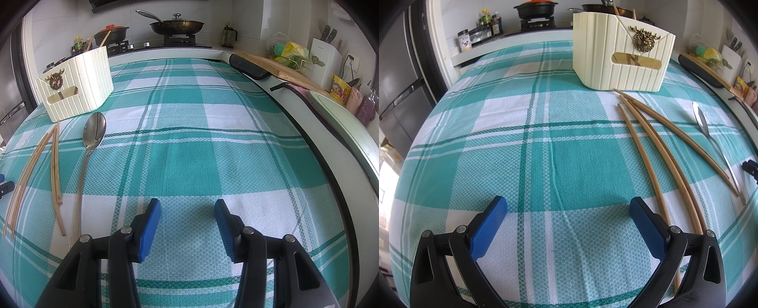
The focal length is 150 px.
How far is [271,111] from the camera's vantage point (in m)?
0.24

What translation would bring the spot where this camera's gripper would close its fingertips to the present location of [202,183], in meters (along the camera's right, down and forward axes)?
(0.015, -0.018, 0.011)

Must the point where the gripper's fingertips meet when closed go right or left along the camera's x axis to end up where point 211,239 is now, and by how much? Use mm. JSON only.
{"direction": "right", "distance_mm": 19}

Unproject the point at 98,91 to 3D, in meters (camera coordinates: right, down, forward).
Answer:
(-0.177, -0.145, 0.226)

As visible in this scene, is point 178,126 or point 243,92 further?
point 243,92

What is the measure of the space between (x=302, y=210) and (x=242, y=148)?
0.11m

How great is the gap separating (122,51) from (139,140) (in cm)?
77.3

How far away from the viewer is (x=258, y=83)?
1.008 feet

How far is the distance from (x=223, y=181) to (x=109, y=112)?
22.9 cm

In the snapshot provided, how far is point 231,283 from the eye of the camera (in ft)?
0.26

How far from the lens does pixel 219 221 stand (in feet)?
0.33

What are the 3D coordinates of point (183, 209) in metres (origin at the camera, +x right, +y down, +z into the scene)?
(-0.003, 0.040, 0.123)

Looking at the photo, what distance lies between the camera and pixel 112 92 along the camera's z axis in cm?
29.8

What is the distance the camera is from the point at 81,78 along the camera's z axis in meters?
0.18

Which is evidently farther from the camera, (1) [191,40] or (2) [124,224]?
(1) [191,40]

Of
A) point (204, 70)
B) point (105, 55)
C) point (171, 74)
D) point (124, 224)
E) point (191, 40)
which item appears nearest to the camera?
point (124, 224)

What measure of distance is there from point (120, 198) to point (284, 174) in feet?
0.60

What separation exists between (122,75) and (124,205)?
45.5 cm

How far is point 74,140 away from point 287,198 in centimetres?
30.6

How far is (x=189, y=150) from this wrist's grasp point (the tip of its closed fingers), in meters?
0.06

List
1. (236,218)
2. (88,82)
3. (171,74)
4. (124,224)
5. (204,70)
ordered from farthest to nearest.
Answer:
(204,70) → (171,74) → (88,82) → (124,224) → (236,218)

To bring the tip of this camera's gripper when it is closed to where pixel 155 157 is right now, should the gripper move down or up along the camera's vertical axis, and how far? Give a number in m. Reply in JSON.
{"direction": "up", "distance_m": 0.043}

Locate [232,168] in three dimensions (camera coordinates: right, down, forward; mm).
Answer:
(49, 5, 151)

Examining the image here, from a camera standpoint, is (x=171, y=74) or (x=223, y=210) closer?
(x=223, y=210)

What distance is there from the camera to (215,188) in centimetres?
13.6

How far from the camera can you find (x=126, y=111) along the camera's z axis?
22.7cm

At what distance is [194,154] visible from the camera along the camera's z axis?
163 millimetres
